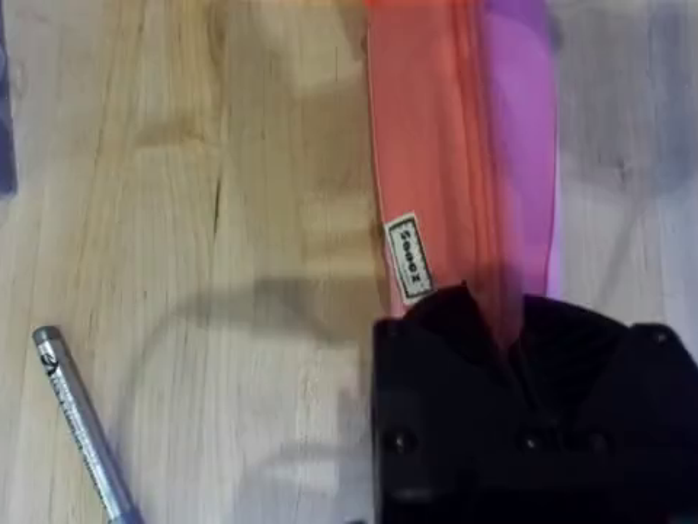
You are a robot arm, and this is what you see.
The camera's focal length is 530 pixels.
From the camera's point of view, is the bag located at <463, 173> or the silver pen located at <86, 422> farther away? Depth comparison of the silver pen located at <86, 422> and the bag located at <463, 173>: the farther is the silver pen.
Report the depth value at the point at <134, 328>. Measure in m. The camera sees the point at <134, 328> at a depth of 0.271m.
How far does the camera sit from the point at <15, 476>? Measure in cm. Measured from the camera, the point at <15, 476> is 26.1cm away.
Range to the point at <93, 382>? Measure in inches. The point at <93, 382> sits 10.5in from the camera.
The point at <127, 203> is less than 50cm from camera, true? Yep.
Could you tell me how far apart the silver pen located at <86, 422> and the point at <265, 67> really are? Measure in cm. The silver pen located at <86, 422> and the point at <265, 67> are 20.4cm apart.
